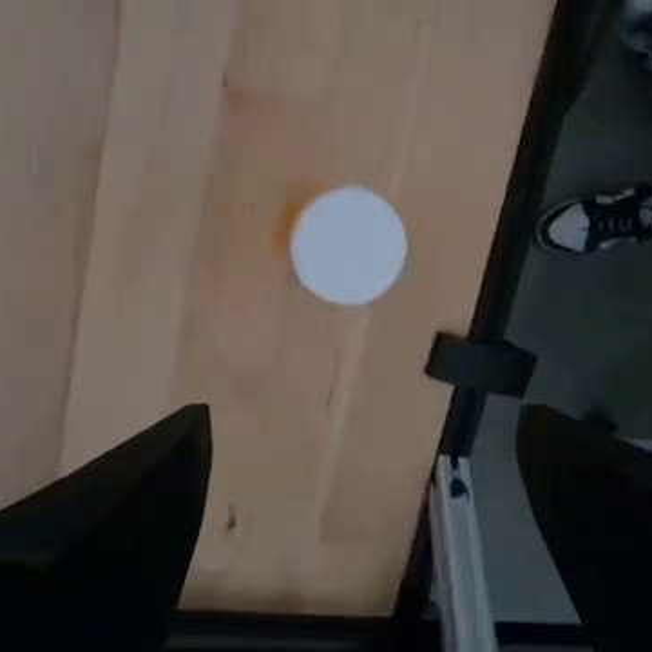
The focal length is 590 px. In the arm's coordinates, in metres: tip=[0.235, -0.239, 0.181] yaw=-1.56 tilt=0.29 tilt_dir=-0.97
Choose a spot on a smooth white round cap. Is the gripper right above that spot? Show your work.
Smooth white round cap: pixel (348, 238)
Where the gripper would land: (247, 301)
Error right in the picture ≈ 0.030 m
Error up in the picture ≈ 0.033 m
Picture right, in the arm's axes = (cos(yaw), sin(yaw)) = (cos(-1.56), sin(-1.56)) = (0.011, -1.000)
Picture up, in the arm's axes = (-sin(yaw), cos(yaw)) = (1.000, 0.011)
Move = error right × picture right + error up × picture up = 0.030 × (0.011, -1.000) + 0.033 × (1.000, 0.011) = (0.033, -0.030) m
New position = tip + move = (0.235, -0.239) + (0.033, -0.030) = (0.268, -0.269) m
Length of the move = √(0.033² + (-0.030)²) = 0.045 m
Lined up (within 0.02 m)? 0.045 ≥ 0.02, so no
